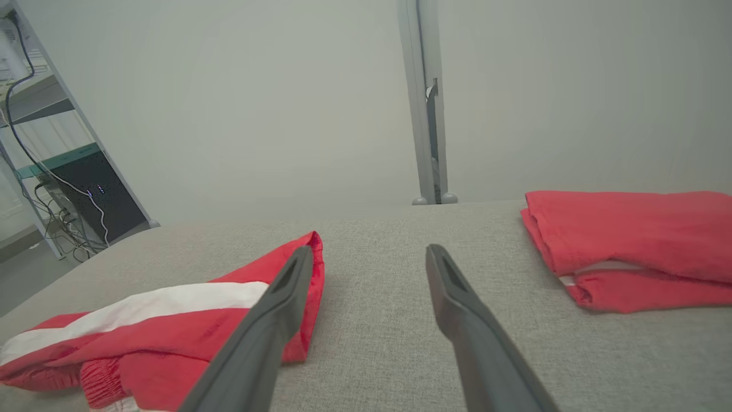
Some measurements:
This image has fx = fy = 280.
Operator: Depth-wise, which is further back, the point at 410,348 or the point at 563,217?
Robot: point at 563,217
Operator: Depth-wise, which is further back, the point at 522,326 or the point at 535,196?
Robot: point at 535,196
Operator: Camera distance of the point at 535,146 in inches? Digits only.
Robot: 24.2
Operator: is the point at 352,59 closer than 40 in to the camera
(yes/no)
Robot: Yes
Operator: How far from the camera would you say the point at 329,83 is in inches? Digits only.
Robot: 25.0
